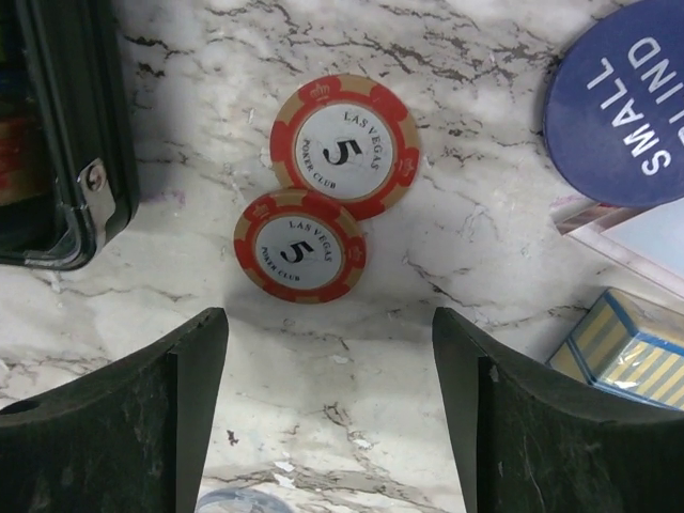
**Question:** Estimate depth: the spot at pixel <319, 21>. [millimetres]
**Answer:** It's 111 millimetres away.

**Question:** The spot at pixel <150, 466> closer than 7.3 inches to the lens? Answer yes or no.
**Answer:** Yes

